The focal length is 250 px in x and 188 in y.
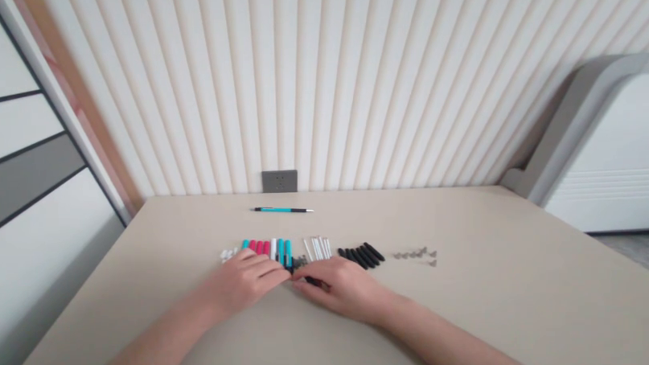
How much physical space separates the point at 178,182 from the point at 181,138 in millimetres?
165

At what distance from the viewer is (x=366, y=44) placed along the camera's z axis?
1.415 feet

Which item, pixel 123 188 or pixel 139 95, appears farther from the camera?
pixel 123 188

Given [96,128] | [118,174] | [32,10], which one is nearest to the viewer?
[32,10]

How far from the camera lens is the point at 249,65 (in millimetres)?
409

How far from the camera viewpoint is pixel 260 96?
461mm

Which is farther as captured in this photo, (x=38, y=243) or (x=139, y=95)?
(x=38, y=243)

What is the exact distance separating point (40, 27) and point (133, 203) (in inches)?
20.41

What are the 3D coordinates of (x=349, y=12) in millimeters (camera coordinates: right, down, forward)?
(43, -370, 384)

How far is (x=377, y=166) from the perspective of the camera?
67.4 cm

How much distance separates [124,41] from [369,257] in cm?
64.5

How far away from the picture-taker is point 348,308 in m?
0.37

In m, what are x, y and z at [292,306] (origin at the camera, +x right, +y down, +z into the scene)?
(-0.050, 0.229, 0.399)

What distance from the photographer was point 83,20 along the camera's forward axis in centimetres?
28.7

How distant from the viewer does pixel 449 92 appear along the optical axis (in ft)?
1.81

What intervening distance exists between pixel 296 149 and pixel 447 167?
1.321 ft

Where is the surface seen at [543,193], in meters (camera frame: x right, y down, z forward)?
(0.520, 0.024, 0.744)

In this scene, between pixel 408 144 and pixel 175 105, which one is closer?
pixel 175 105

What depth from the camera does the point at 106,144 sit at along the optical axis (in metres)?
0.46

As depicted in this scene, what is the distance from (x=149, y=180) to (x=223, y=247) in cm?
29.9

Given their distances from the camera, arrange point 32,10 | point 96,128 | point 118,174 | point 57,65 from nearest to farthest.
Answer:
point 32,10, point 57,65, point 96,128, point 118,174

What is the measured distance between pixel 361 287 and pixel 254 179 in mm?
381

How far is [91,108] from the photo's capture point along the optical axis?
39.8 cm
